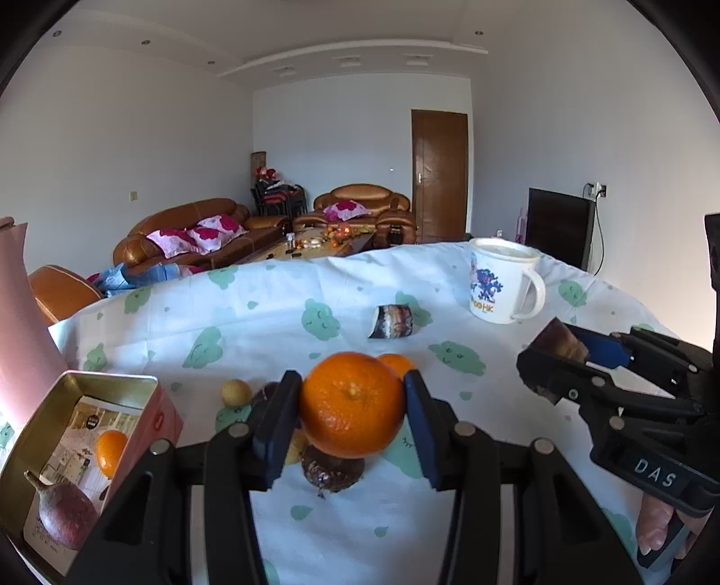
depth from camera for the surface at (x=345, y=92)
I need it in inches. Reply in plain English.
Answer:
Looking through the camera, the surface at (x=345, y=92) is about 130.5 in away.
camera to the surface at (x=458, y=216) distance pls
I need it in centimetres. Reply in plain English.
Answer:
The distance from the camera to the surface at (x=458, y=216) is 392.9 cm.
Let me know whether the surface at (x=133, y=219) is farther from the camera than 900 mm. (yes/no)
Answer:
Yes
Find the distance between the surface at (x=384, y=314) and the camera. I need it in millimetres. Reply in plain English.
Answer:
From the lens, the surface at (x=384, y=314) is about 291 mm away.
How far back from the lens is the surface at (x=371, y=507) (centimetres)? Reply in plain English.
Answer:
The distance from the camera to the surface at (x=371, y=507) is 13.5 cm.
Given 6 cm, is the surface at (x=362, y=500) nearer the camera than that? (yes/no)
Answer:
No
